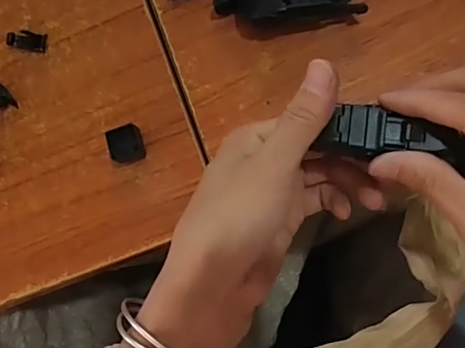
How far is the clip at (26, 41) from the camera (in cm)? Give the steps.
Edge pixels: (6, 36), (47, 44)
Actual span ≈ 2.9 cm
Span in pixels = √((47 - 6)² + (44 - 36)²) = 42 px
Focal length ≈ 490 px
Depth = focal length × actual span / span in pixels = 490 × 2.9 / 42 = 33.8 cm
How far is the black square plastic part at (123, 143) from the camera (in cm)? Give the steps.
Edge pixels: (120, 126), (130, 163)
Actual span ≈ 2.5 cm
Span in pixels = √((130 - 120)² + (163 - 126)²) = 38 px
Depth = focal length × actual span / span in pixels = 490 × 2.5 / 38 = 32.2 cm
